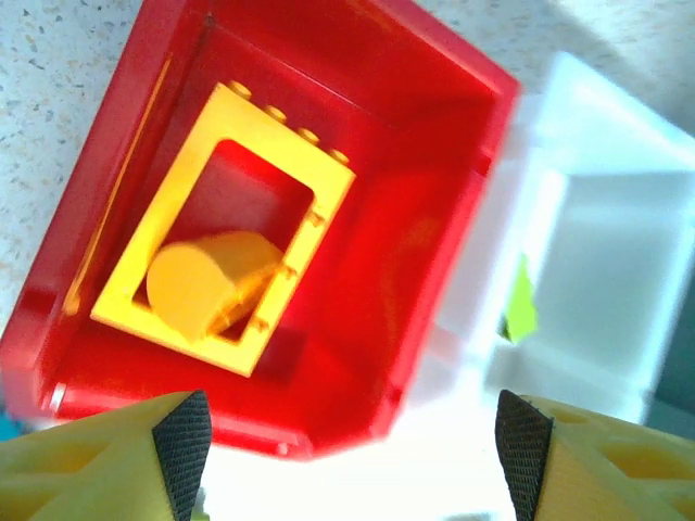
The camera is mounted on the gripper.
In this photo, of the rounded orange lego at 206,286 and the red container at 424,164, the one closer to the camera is the rounded orange lego.
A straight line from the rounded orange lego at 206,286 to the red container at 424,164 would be 0.100 meters long.
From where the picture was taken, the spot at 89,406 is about 0.143 meters away.
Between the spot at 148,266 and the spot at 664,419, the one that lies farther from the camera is the spot at 664,419.
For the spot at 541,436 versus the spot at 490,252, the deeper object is the spot at 490,252.
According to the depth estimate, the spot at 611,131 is 0.190 meters from the camera.
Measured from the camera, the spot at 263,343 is 0.175 meters away.
